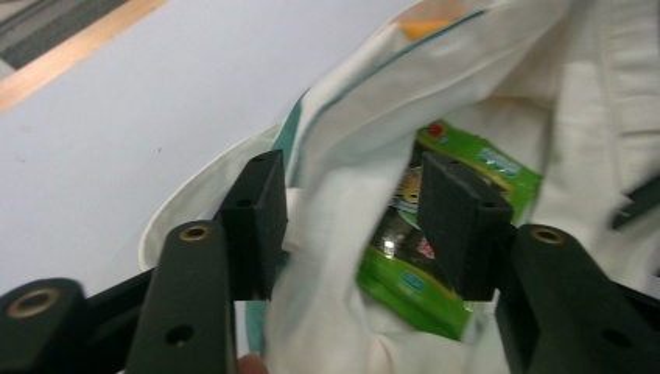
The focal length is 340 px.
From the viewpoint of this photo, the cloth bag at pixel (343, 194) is 190 mm away.
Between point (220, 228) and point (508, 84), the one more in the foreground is point (220, 228).
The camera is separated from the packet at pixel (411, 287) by 196 mm.
